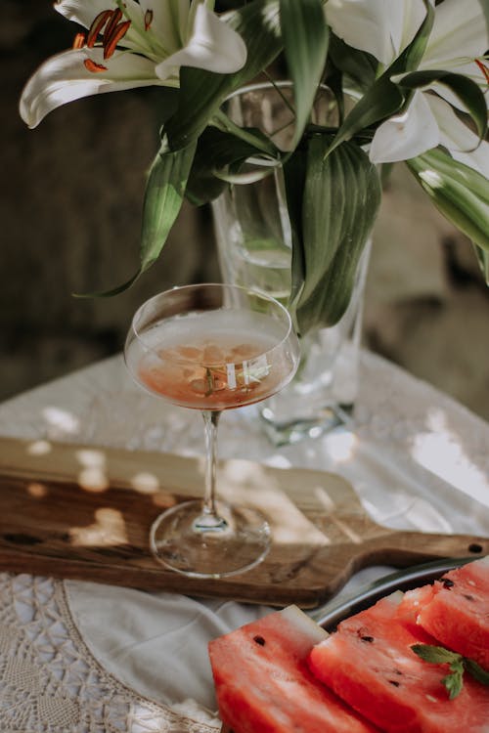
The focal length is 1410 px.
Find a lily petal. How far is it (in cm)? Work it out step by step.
Position in the image: (81, 80)
Edge pixels: (21, 97), (151, 62)
Apparent span = sqrt((151 - 21)**2 + (97 - 62)**2) = 135 px
True span ~ 7.2 cm
Depth = focal length * true span / apparent span = 1410 * 7.2 / 135 = 75.2 cm
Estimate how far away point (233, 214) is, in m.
0.892
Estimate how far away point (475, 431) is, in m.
0.982
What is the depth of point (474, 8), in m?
0.730
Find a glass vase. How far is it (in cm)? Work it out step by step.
Position in the image: (271, 276)
Edge pixels: (247, 88), (321, 434)
Apparent span = sqrt((321 - 247)**2 + (434 - 88)**2) = 354 px
True span ~ 22.8 cm
Depth = focal length * true span / apparent span = 1410 * 22.8 / 354 = 90.8 cm
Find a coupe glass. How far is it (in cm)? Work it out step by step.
Position in the image: (212, 380)
Edge pixels: (209, 577), (212, 283)
Apparent span = sqrt((212 - 209)**2 + (577 - 283)**2) = 294 px
True span ~ 17.5 cm
Depth = focal length * true span / apparent span = 1410 * 17.5 / 294 = 83.9 cm
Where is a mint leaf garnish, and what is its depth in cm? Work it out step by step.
Position in the image: (435, 654)
Edge pixels: (411, 648), (460, 659)
Apparent span = sqrt((460 - 411)**2 + (659 - 648)**2) = 50 px
True span ~ 2.5 cm
Depth = focal length * true span / apparent span = 1410 * 2.5 / 50 = 70.5 cm
